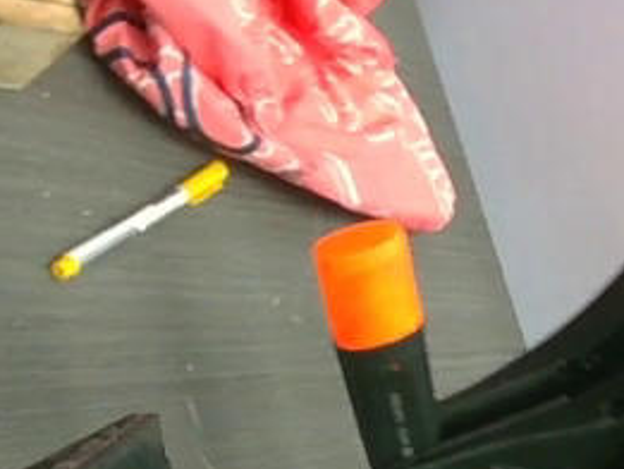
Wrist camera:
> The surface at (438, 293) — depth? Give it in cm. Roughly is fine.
70cm.
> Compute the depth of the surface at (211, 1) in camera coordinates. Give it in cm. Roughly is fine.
52cm.
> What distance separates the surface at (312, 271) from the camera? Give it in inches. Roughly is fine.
24in.
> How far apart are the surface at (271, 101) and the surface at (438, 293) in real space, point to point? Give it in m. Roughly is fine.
0.22m.
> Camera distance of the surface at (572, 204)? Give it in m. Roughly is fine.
0.81m.
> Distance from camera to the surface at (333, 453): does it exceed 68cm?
No.
